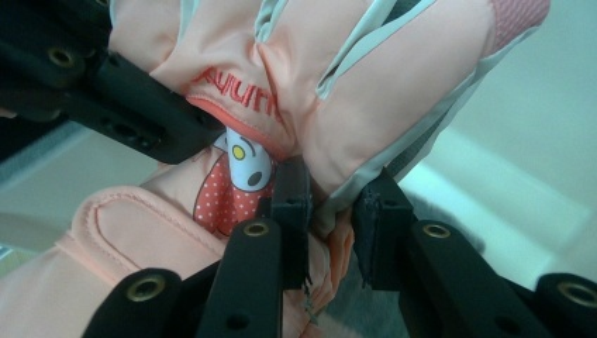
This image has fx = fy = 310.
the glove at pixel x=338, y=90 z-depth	8.2 cm
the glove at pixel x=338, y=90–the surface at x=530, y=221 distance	22.4 cm
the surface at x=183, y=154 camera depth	9.2 cm
